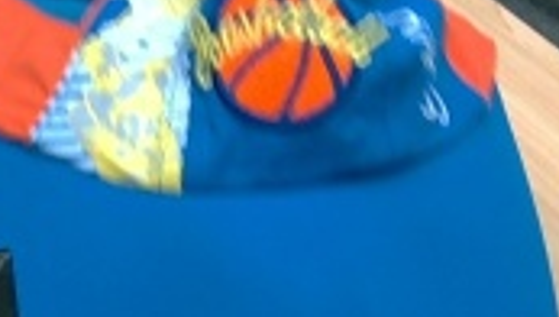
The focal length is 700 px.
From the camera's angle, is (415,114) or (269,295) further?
(415,114)

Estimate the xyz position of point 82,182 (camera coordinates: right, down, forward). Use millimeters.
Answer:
(-46, 6, 165)

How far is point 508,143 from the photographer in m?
0.195

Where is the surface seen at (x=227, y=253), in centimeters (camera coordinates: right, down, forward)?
(-1.1, 2.1, 15.3)

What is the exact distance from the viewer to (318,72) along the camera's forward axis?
155 millimetres

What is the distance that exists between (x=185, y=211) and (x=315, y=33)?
4.8 centimetres

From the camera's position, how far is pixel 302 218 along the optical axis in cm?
15.7

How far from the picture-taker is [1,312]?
85mm

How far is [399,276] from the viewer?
0.156 metres

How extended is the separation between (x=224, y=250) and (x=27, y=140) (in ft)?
0.195

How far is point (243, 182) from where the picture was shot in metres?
0.158

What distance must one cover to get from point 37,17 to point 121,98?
0.163 feet

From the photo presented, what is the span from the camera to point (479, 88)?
19.9 centimetres

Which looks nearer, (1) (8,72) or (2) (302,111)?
(2) (302,111)

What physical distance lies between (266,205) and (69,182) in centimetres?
4.8

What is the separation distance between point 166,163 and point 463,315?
0.249 feet

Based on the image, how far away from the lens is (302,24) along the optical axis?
0.506 feet

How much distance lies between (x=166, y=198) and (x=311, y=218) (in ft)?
0.108

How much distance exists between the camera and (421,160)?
17.3cm

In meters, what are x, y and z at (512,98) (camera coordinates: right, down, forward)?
(0.174, -0.044, 0.535)
